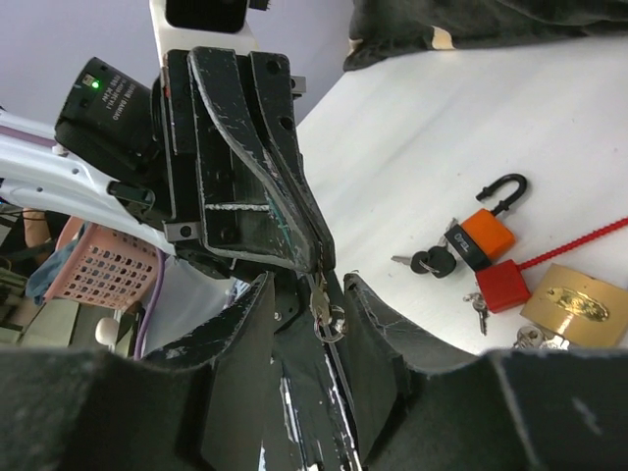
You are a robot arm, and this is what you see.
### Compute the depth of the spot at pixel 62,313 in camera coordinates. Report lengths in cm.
About 452.9 cm.

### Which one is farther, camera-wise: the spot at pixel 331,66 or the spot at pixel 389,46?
The spot at pixel 331,66.

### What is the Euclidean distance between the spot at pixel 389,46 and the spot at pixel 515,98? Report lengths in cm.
About 23.9 cm.

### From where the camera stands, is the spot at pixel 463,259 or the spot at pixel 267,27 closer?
The spot at pixel 463,259.

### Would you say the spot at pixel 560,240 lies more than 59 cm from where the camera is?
Nope.

